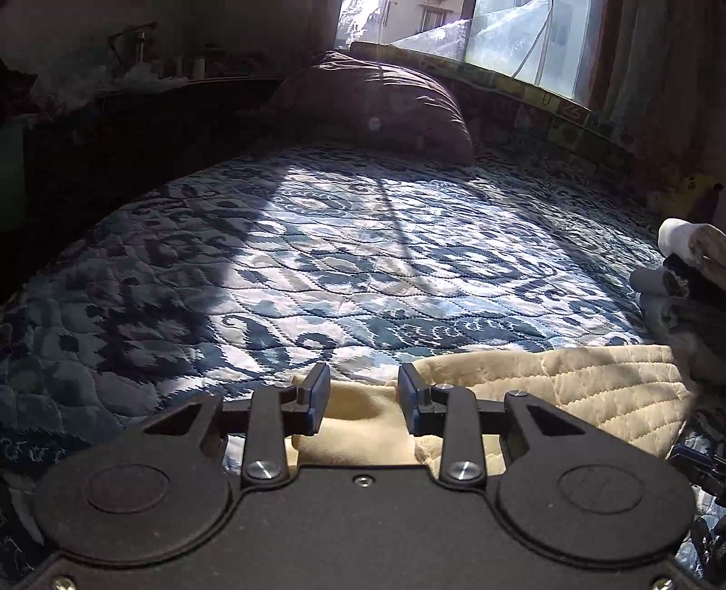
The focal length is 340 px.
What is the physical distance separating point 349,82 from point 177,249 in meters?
0.845

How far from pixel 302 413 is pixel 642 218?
179.0 centimetres

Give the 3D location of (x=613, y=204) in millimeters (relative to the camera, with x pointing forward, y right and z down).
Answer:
(1241, 1177, -413)

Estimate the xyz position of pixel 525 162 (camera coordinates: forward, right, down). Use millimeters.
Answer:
(1433, 786, -633)

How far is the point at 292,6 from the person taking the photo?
1.234 metres

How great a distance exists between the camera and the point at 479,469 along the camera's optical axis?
5.9cm

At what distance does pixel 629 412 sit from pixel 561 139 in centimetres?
159.4

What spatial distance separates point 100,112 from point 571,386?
1.253 metres

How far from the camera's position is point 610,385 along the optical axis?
0.884 feet

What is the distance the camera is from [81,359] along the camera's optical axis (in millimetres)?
217

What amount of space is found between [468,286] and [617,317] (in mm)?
268

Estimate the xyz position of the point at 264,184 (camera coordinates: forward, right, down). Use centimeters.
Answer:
(63.5, -20.1, -21.8)

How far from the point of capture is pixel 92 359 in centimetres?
22.2

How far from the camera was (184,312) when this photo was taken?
30.1 centimetres

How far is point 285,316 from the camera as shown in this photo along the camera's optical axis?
12.91 inches

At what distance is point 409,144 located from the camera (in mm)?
1020

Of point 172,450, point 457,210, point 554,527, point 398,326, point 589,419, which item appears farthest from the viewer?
point 457,210

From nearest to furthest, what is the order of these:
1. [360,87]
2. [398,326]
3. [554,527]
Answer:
1. [554,527]
2. [398,326]
3. [360,87]

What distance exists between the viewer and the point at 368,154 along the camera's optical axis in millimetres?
957

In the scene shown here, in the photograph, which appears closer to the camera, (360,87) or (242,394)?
(242,394)

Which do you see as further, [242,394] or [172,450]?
[242,394]

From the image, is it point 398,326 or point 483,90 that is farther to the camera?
point 483,90

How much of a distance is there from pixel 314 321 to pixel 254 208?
11.43 inches
